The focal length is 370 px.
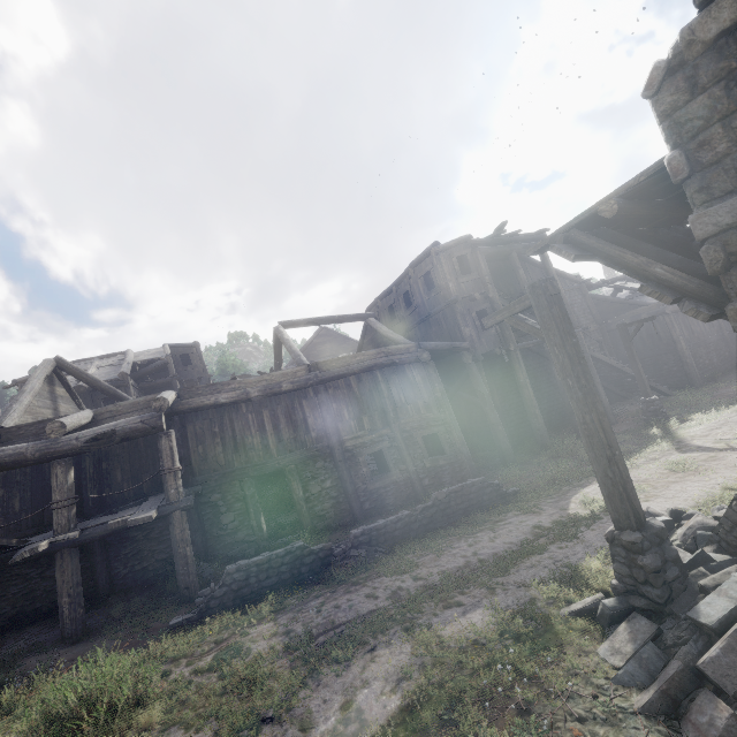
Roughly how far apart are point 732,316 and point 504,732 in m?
5.47

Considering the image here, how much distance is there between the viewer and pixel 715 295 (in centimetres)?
507

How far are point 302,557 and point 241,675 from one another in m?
3.35

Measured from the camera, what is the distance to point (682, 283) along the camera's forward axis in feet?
17.5

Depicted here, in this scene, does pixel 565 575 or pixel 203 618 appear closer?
pixel 565 575

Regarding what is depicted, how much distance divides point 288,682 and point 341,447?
835 cm

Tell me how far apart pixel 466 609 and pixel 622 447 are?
11.5 meters

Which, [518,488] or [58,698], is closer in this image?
[58,698]

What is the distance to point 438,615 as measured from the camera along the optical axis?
5.87 metres

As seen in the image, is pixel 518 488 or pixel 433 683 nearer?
pixel 433 683

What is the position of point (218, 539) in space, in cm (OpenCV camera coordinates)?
(-462, 525, 1132)

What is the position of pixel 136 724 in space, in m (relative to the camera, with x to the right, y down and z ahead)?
(-3.05, 4.68, 4.84)

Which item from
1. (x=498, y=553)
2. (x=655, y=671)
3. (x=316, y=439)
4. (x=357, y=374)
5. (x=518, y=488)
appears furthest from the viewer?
(x=357, y=374)

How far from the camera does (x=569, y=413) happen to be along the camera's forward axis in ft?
58.7

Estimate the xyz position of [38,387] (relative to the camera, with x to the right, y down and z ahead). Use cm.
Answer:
(-1170, 67, 1306)

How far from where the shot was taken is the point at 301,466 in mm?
12625

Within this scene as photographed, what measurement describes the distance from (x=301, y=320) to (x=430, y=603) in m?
14.6

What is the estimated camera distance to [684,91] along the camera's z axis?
4.57 m

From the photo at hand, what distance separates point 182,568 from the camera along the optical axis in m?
8.99

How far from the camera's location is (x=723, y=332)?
79.4ft

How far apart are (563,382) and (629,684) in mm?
3452

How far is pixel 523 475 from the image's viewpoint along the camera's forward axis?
13383mm

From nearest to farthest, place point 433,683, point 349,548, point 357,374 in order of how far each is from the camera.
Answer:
point 433,683 < point 349,548 < point 357,374
